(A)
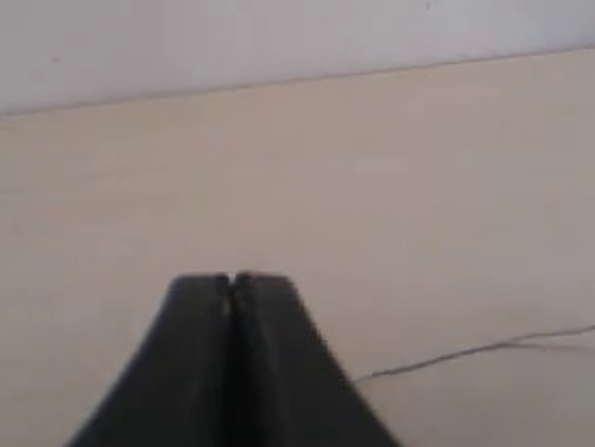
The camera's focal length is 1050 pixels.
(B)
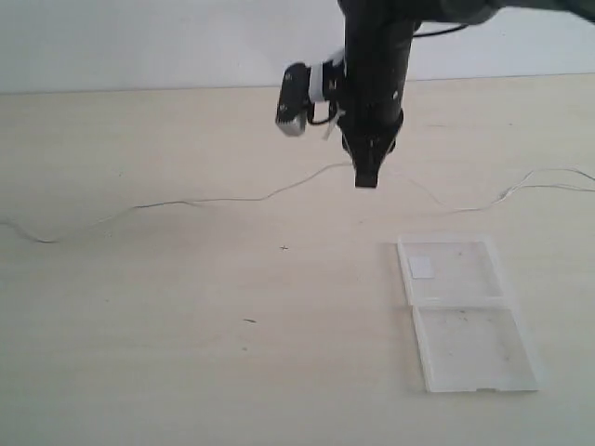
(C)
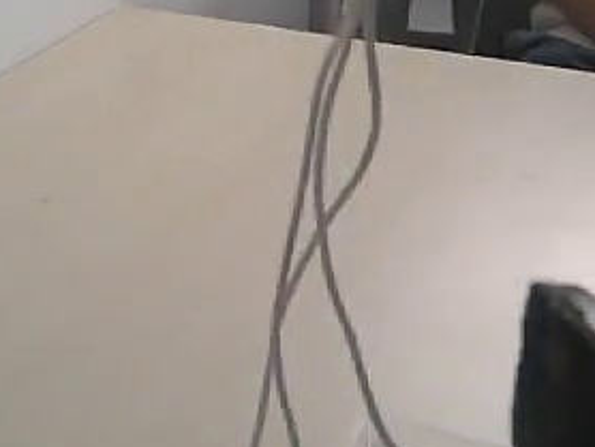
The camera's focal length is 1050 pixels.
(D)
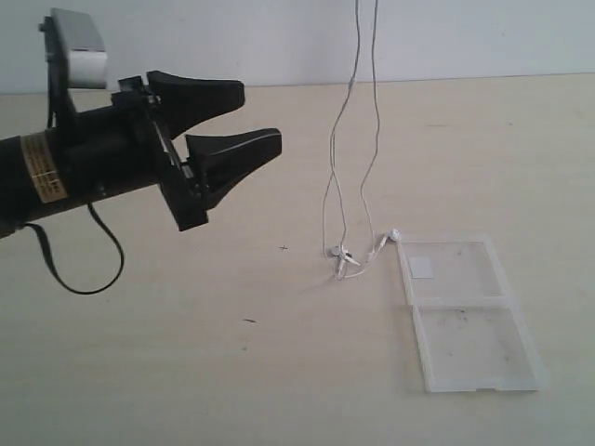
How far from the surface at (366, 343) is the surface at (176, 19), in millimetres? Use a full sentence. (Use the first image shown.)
The straight-line distance between the surface at (176, 19) and the surface at (366, 343) is 288 mm.
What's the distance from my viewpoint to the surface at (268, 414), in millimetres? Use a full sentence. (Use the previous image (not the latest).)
Relative to the camera, the surface at (268, 414) sits at a depth of 449 mm.
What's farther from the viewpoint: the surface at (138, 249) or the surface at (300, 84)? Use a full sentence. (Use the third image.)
Seen from the camera, of the surface at (138, 249) and the surface at (300, 84) the further one is the surface at (300, 84).
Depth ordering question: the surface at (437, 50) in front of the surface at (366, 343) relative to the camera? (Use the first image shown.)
no
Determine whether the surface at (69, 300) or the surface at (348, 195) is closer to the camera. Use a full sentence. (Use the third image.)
Between the surface at (348, 195) and the surface at (69, 300), the nearer to the camera turns out to be the surface at (69, 300).
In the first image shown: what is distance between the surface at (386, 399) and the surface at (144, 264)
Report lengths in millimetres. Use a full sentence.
A straight line from the surface at (386, 399) to the surface at (144, 264) would be 149 mm long.
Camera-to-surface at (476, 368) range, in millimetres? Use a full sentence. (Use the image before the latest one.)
The camera is separated from the surface at (476, 368) by 483 mm.
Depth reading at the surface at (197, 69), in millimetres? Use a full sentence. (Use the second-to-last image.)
In camera coordinates, the surface at (197, 69) has a depth of 767 mm.
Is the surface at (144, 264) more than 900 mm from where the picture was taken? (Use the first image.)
no
